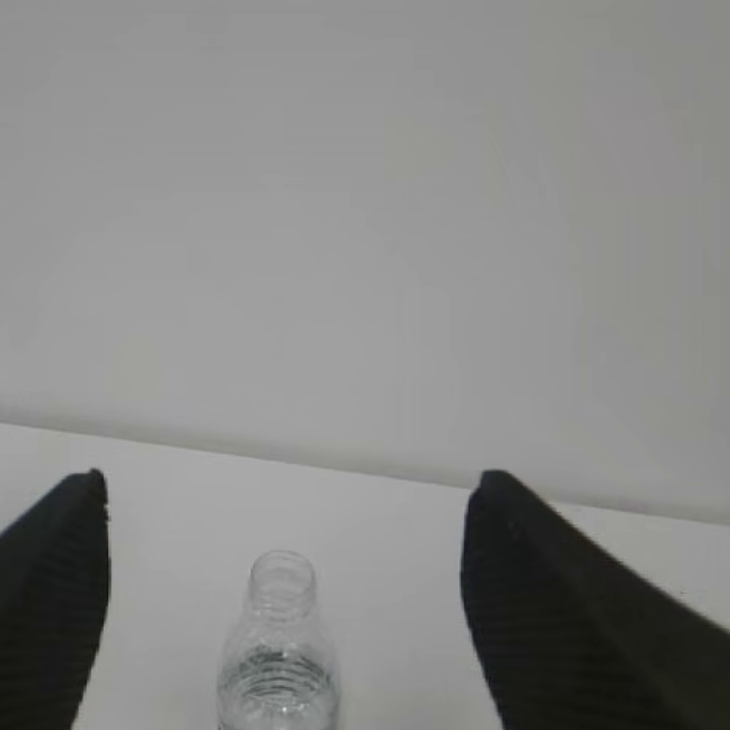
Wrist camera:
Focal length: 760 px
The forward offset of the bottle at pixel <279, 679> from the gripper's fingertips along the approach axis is 15.7 centimeters.
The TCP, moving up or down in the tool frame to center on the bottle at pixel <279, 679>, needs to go 21.4 centimeters down.
